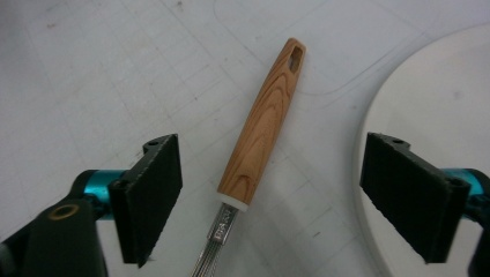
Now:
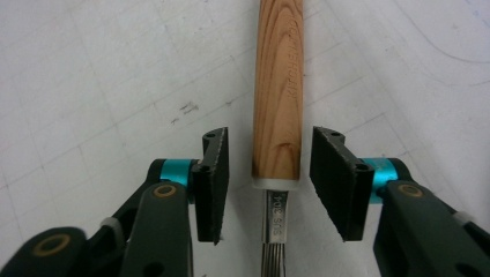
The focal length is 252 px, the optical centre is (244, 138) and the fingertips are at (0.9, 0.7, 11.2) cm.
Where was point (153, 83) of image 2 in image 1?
[116, 141]
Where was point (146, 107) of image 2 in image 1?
[111, 158]
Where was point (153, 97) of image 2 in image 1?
[116, 151]
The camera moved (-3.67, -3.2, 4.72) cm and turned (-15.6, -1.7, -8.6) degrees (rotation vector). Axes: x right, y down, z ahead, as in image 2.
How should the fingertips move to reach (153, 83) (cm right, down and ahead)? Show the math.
Same point in image 1: (116, 141)
Lens distortion: small
Corrected for the turn = (116, 141) rotated by (15.6, 1.7, 8.6) degrees = (126, 52)
Disparity in y = 52 - 83 = -31 px
Pixels from centre = 52 - 138 = -86 px
Depth = (focal length × move down - pixels from centre × move ahead) / disparity = (252 × (-3.2) - (-86) × 4.72) / (-31) = (-806.4 - (-405.92)) / (-31) = -400.48 / (-31) = 12.9 cm
Right of the camera = (x - centre x) × depth / focal length = (153 - 244) × 12.9 / 252 = -4.7 cm
Down from the camera = (y - centre y) × depth / focal length = (83 - 138) × 12.9 / 252 = -2.8 cm
Offset = (right, down, depth) - fingertips = (-4.7, -2.8, 12.9) - (0.9, 0.7, 11.2) = (-5.6, -3.5, 1.7) cm
Would the fingertips close on that exact spot? no
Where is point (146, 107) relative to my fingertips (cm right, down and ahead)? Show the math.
Same point in image 1: (111, 158)
Lens distortion: small
Corrected for the turn = (111, 158) rotated by (15.6, 1.7, 8.6) degrees = (121, 69)
Disparity in y = 69 - 107 = -38 px
Pixels from centre = 69 - 138 = -69 px
Depth = (focal length × move down - pixels from centre × move ahead) / disparity = (252 × (-3.2) - (-69) × 4.72) / (-38) = (-806.4 - (-325.68)) / (-38) = -480.72 / (-38) = 12.7 cm
Right of the camera = (x - centre x) × depth / focal length = (146 - 244) × 12.7 / 252 = -4.9 cm
Down from the camera = (y - centre y) × depth / focal length = (107 - 138) × 12.7 / 252 = -1.6 cm
Offset = (right, down, depth) - fingertips = (-4.9, -1.6, 12.7) - (0.9, 0.7, 11.2) = (-5.8, -2.3, 1.5) cm
Would the fingertips close on that exact spot? no
